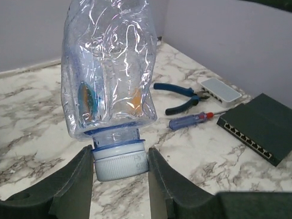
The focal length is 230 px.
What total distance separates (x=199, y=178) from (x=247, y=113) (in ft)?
0.79

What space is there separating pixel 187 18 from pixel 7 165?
2.398 feet

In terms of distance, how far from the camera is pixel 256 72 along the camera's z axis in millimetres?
718

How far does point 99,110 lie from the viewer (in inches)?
4.92

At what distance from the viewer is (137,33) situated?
14.0 cm

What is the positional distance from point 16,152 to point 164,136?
304 millimetres

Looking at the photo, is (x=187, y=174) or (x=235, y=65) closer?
(x=187, y=174)

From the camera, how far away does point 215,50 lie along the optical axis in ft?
2.63

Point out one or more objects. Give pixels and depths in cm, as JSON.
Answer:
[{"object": "black network switch", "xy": [264, 127], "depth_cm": 56.3}, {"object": "small screwdriver", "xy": [190, 120], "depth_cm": 55.8}, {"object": "white box", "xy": [223, 90], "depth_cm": 66.8}, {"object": "bottle", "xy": [109, 66], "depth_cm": 13.1}]

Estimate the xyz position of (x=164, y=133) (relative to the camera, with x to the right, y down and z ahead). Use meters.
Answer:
(0.040, 0.054, 0.531)

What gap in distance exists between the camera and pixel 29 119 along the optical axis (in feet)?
1.64

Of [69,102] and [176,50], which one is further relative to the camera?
[176,50]

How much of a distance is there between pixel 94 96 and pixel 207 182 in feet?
1.25

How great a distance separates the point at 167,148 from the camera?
0.50 metres

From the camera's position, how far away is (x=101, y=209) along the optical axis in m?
0.37

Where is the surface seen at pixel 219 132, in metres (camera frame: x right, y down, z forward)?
(0.173, 0.056, 0.562)

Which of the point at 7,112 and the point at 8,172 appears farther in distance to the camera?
the point at 7,112

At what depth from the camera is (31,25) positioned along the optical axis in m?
0.62
